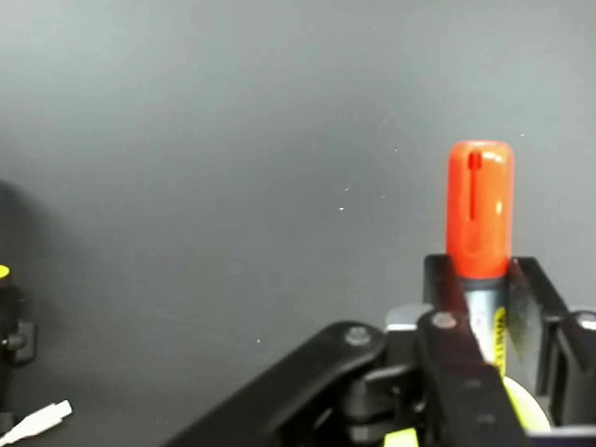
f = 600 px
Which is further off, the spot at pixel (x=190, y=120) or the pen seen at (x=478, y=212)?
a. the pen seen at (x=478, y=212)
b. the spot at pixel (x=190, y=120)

b

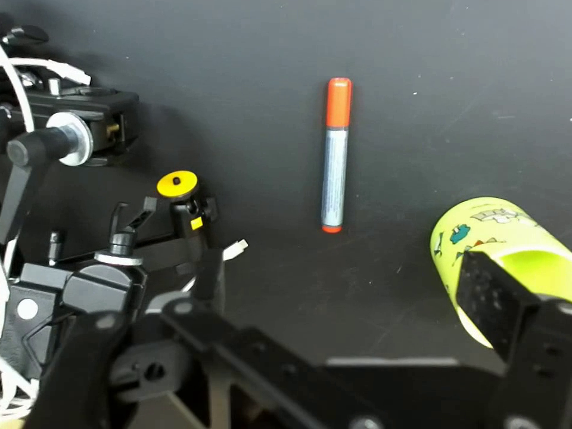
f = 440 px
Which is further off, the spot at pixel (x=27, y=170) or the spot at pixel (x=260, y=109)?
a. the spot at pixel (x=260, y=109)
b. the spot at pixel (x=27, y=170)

a

